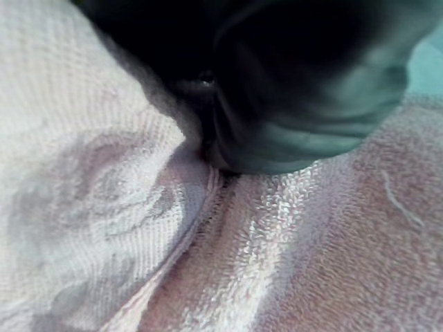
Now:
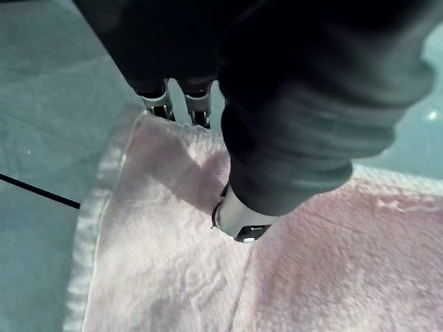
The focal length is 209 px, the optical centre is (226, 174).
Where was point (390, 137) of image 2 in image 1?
moved
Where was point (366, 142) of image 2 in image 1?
moved
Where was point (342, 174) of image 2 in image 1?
moved
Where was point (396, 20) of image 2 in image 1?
on the gripper
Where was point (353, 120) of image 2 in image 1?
moved
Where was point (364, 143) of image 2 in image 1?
moved
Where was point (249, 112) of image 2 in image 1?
on the gripper
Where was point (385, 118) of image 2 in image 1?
moved
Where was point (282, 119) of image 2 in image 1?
on the gripper
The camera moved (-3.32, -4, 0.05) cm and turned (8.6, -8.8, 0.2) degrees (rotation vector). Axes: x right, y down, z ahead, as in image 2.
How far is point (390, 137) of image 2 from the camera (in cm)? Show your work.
Same point in image 1: it moved, so can't triangulate
Estimated depth ≈ 5.8 cm
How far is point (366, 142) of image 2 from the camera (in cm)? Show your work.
Same point in image 1: it moved, so can't triangulate
Estimated depth ≈ 5.7 cm
